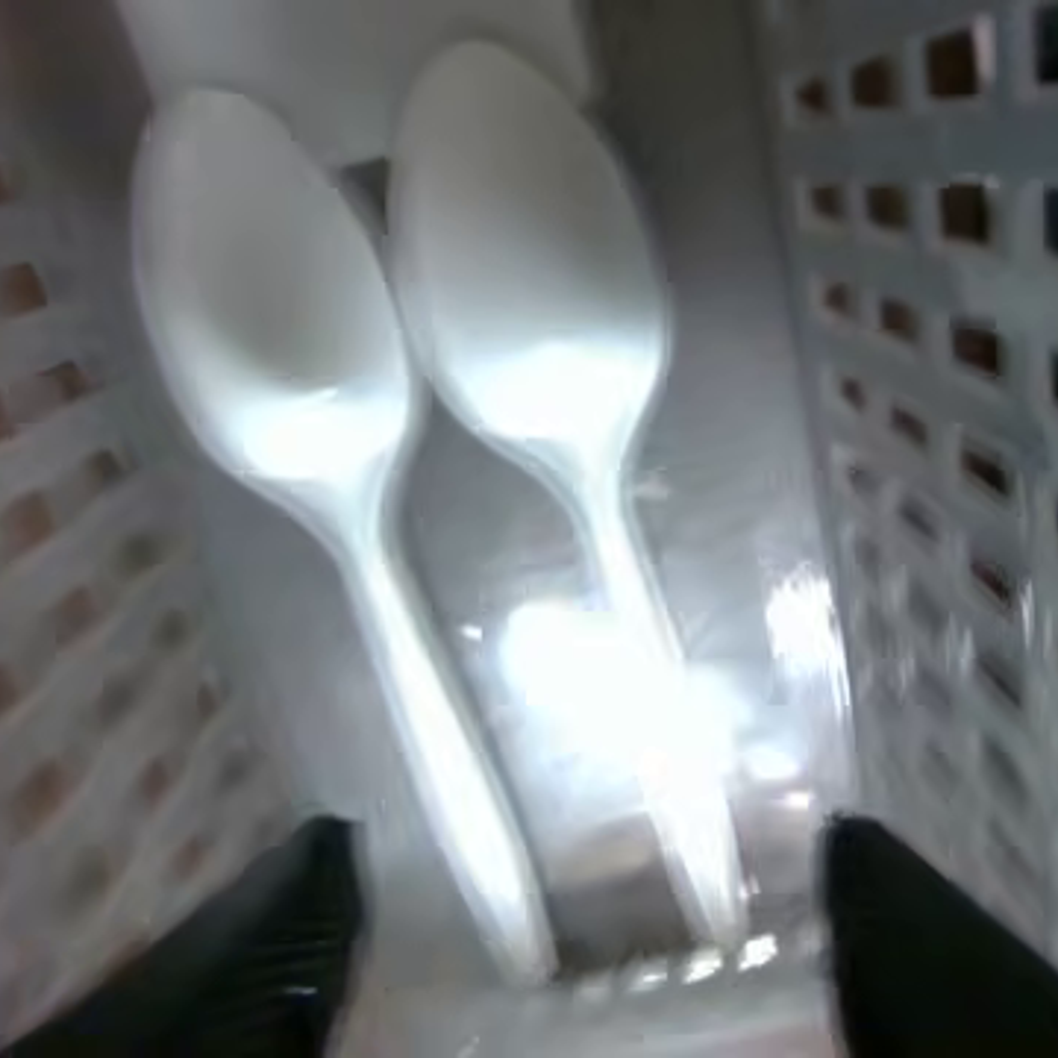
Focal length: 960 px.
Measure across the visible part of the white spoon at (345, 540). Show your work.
Physical size ≈ 15.2 cm
Edges: (196, 91), (464, 897)
Size in pixels = √((464 − 196)² + (897 − 91)²) = 849 px
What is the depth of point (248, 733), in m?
0.159
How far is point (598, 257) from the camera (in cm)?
15.2
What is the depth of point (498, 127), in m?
0.145
